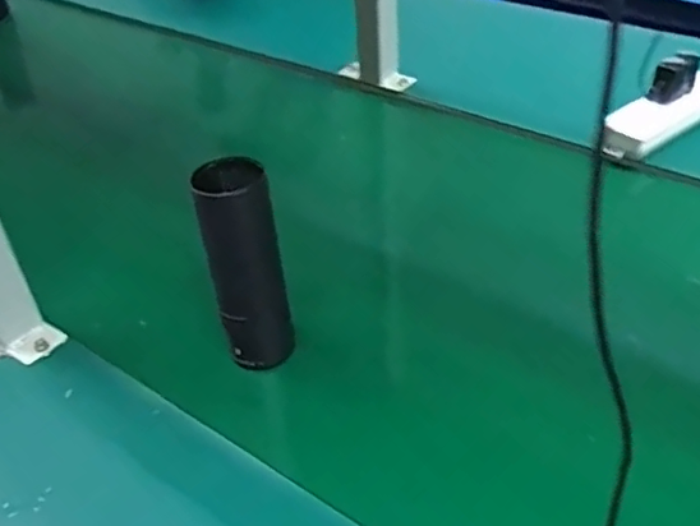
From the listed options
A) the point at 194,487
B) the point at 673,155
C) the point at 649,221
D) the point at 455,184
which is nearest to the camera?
the point at 194,487

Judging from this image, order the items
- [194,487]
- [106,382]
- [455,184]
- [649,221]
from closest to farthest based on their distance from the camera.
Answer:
1. [194,487]
2. [106,382]
3. [649,221]
4. [455,184]

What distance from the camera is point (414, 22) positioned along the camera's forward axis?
0.919 metres

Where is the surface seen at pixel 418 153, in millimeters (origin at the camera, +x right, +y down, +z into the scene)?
(86, -137, 927)

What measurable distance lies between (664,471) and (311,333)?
1.621 feet

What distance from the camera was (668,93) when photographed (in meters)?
0.814

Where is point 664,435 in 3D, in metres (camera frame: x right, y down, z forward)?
(0.247, 0.136, 0.579)

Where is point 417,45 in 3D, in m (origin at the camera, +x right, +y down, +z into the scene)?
(0.085, -0.276, 0.937)

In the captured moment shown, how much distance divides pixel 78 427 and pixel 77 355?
0.218 feet

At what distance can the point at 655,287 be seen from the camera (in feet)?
1.960

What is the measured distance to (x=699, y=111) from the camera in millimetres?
840

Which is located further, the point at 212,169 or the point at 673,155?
the point at 673,155

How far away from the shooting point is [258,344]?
564 mm

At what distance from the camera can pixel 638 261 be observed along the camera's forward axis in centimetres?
61.4

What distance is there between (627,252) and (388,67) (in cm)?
44.6

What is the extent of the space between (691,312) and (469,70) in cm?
48.3

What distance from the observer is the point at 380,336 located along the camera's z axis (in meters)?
0.995

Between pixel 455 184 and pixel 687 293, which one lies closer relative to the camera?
pixel 687 293

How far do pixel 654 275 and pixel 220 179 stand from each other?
1.180 ft

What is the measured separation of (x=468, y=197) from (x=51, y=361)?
1.855 ft

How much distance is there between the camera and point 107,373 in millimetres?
542

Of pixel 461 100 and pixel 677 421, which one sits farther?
pixel 461 100

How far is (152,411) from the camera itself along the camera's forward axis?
0.509m
